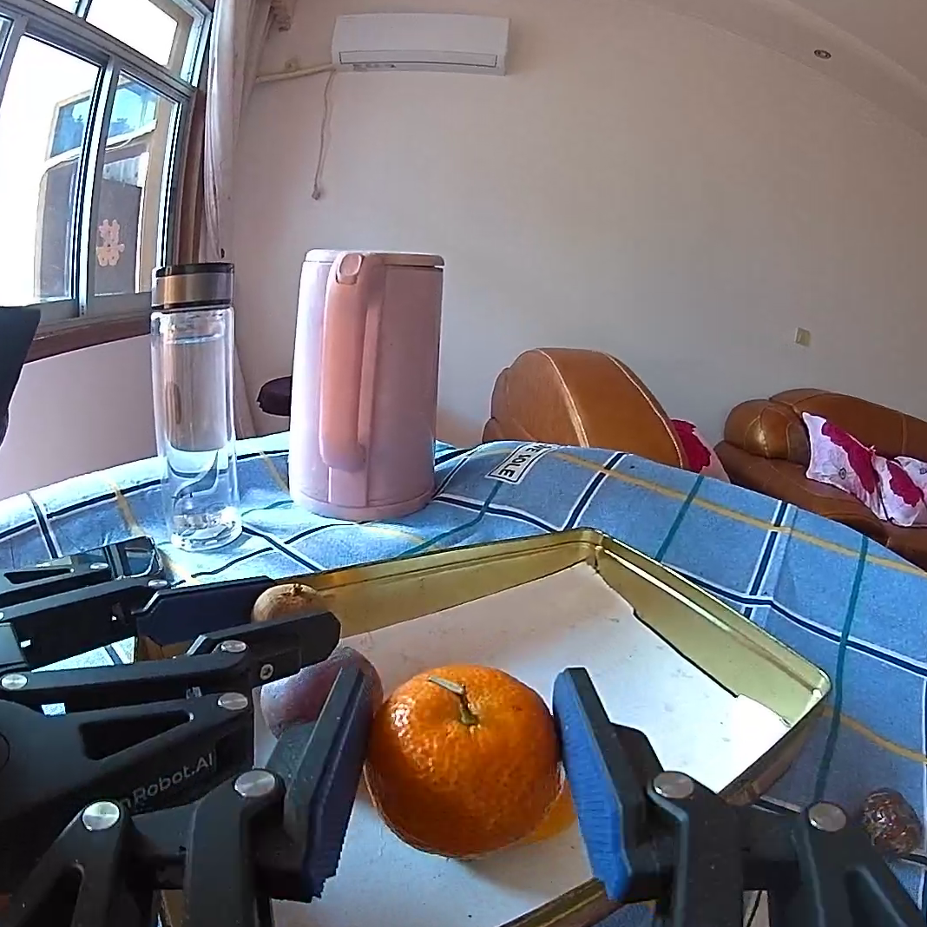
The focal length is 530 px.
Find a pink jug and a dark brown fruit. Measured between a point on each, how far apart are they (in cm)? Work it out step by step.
Pink jug: at (358, 422), depth ~ 39.8 cm
Dark brown fruit: at (291, 700), depth ~ 18.1 cm
Gap in the image plane ~ 15.1 cm
Depth gap = 39.8 - 18.1 = 21.7 cm
Total distance = sqrt(gap in the image plane**2 + depth gap**2) = sqrt(15.1**2 + 21.7**2) = 26.4 cm
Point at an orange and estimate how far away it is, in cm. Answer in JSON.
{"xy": [464, 747], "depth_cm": 9.9}
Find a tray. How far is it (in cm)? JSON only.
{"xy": [402, 610], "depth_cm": 30.0}
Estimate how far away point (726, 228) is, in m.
2.045
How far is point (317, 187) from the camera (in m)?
2.008
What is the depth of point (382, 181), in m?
2.010
